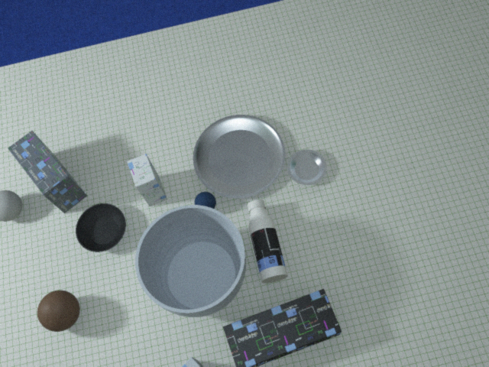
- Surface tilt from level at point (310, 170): 0°
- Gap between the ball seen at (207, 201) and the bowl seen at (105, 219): 0.124 metres
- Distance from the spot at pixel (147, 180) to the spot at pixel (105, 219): 0.136 metres
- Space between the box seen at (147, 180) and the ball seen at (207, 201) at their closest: 0.055 metres
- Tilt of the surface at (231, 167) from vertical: 90°
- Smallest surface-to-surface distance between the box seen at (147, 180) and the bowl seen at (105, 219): 0.045 metres
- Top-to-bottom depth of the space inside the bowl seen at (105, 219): 0.018 metres
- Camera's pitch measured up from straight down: 23°
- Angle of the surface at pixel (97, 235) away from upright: 90°
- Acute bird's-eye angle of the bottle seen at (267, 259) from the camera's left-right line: 77°
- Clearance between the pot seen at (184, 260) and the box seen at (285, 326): 0.024 metres
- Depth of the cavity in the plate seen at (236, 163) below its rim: 0.010 metres
